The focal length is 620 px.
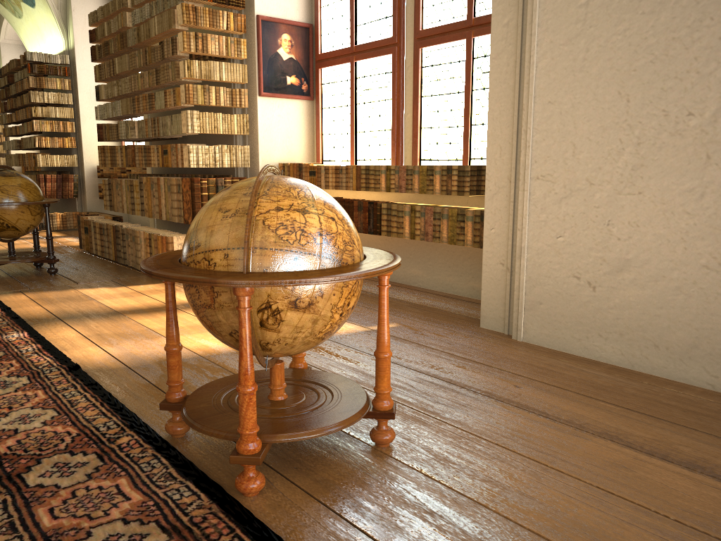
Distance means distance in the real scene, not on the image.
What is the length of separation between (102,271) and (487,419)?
21.9ft

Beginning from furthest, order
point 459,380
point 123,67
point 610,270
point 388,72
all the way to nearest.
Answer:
point 123,67 > point 388,72 > point 610,270 > point 459,380

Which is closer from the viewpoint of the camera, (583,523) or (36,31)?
(583,523)

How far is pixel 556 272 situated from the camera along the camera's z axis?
4.86 meters

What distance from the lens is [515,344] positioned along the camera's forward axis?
5092 millimetres

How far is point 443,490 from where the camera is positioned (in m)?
2.80

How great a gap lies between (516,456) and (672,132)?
2422 millimetres

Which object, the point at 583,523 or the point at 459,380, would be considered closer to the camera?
the point at 583,523

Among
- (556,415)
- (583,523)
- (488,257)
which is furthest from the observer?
(488,257)

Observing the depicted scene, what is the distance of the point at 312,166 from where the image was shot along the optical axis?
7.80 meters

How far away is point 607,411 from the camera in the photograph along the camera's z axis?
12.2 ft

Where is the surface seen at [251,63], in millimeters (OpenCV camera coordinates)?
(-1421, -2862, 8154)

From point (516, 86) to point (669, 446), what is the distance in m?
3.04

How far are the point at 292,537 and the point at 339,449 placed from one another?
796mm

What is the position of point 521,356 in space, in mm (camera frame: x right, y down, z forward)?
(1230, 564, 4773)

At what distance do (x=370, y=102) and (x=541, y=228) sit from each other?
3.62 metres

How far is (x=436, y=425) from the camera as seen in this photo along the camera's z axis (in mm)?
3517

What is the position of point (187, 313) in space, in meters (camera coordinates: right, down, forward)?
(-1.70, 0.30, 6.15)

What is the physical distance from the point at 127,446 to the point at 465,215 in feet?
12.6

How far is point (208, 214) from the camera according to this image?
286 cm

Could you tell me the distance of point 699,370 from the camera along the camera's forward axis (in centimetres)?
411

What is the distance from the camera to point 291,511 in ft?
8.63
